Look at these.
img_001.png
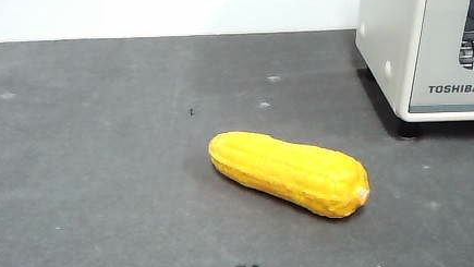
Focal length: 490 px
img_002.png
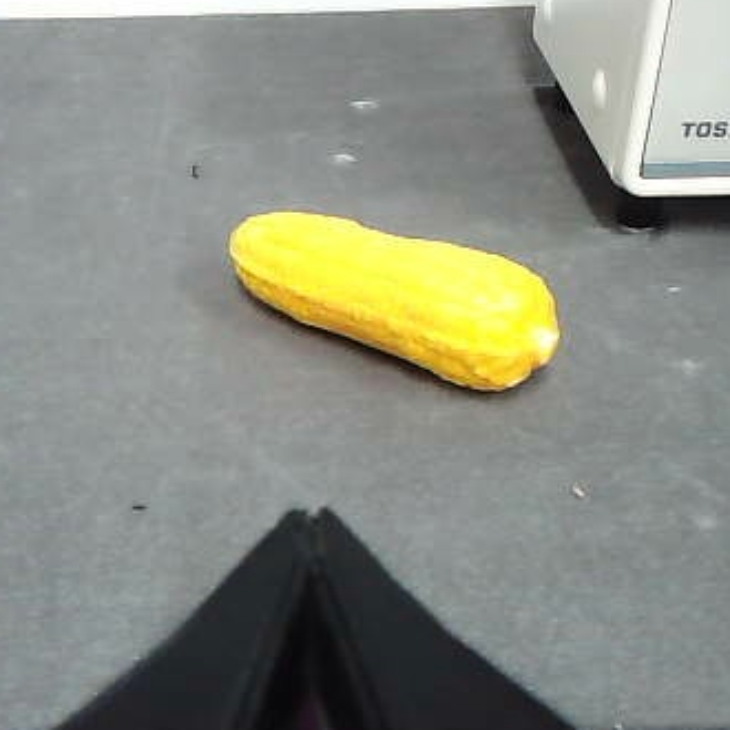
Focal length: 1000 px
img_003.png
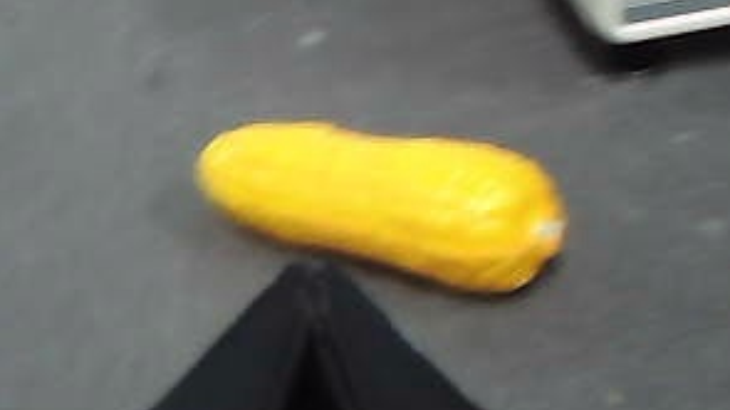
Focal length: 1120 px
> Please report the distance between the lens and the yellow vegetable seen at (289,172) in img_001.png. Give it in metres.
0.343
